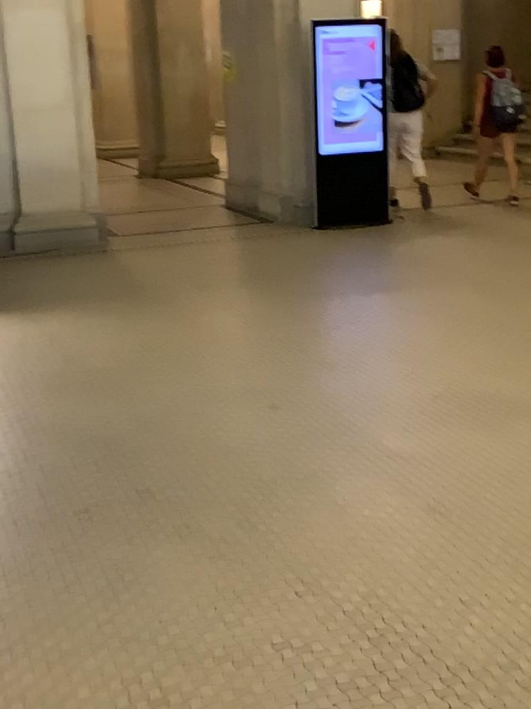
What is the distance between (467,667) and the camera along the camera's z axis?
2719 mm

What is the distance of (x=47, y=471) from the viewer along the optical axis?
13.5 feet

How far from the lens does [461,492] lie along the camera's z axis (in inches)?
149

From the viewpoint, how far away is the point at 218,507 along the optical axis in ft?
12.3

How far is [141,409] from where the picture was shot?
4763 mm

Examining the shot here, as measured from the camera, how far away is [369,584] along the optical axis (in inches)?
124
